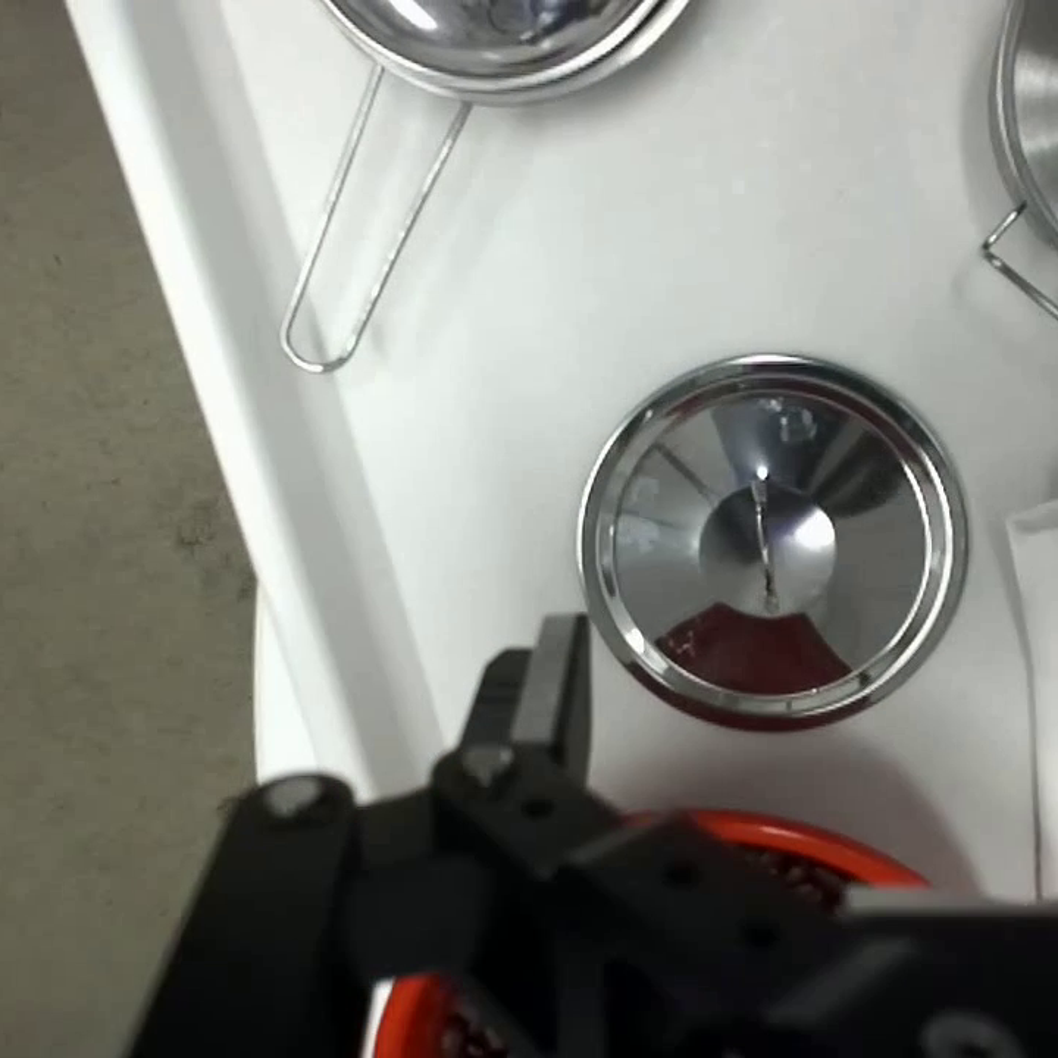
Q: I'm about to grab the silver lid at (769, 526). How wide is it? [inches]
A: 3.9 inches.
